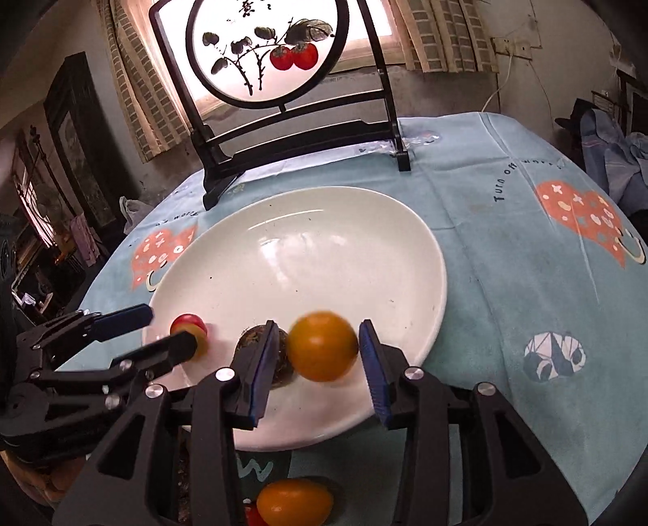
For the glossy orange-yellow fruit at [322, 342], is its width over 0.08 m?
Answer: nope
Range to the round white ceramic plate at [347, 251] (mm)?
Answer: 223 mm
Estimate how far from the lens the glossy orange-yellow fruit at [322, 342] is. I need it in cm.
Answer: 10.9 cm
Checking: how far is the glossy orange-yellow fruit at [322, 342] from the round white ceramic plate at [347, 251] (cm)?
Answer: 12.6 cm
